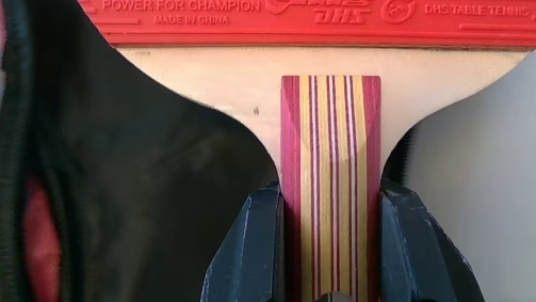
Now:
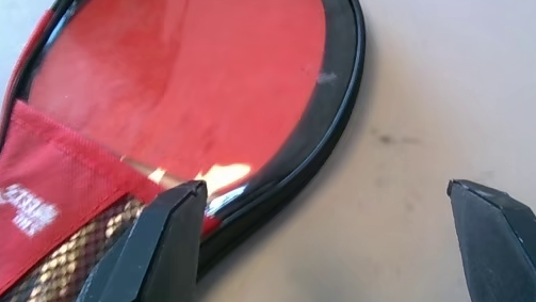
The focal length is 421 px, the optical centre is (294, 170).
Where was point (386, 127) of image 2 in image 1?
out of view
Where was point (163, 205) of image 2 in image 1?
on the gripper
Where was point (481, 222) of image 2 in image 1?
on the gripper
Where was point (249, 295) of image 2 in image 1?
out of view
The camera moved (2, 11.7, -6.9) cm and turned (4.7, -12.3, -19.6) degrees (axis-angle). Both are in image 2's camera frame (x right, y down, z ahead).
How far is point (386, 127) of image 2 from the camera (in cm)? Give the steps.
Match in image 1: out of view, so can't triangulate
Depth ≈ 19.8 cm
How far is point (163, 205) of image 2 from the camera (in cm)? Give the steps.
Match in image 1: it moves with the camera, so can't triangulate
Depth ≈ 9.9 cm
